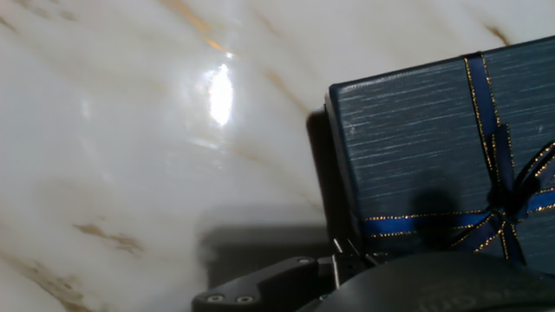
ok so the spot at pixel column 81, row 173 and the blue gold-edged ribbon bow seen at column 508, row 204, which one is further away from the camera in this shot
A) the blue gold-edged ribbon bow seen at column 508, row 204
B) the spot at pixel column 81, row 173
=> B
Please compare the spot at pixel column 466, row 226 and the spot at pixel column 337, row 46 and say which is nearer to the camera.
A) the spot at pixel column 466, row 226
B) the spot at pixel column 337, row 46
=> A
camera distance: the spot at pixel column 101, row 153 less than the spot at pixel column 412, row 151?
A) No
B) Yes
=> A
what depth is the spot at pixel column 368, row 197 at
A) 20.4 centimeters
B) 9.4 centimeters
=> A
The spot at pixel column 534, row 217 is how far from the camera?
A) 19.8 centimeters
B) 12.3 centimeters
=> A
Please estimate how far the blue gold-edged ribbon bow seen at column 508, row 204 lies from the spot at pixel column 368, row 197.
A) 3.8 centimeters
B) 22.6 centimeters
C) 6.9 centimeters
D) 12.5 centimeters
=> C
